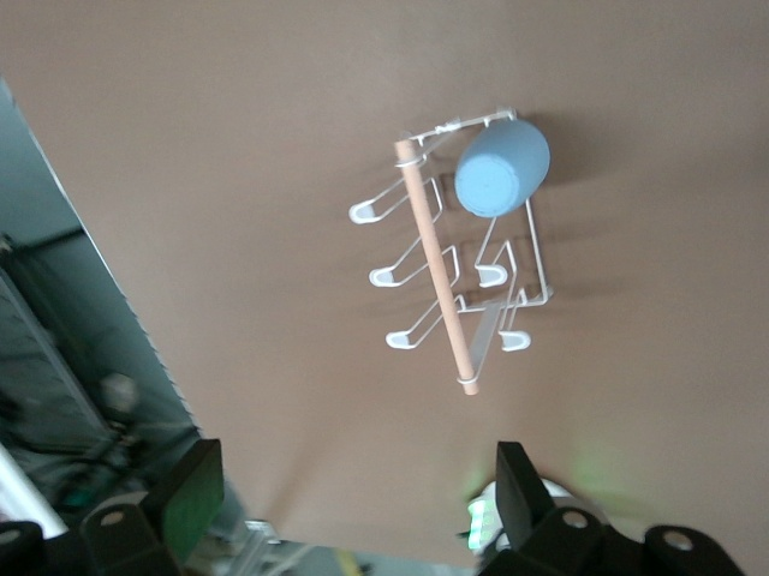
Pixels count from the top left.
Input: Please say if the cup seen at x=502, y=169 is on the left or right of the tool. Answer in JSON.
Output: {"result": "right"}
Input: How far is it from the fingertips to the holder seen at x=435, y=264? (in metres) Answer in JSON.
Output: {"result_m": 0.265}
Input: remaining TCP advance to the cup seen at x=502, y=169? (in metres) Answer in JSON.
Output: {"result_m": 0.214}
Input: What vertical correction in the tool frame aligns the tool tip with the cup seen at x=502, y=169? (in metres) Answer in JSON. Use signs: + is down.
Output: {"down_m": -0.141}
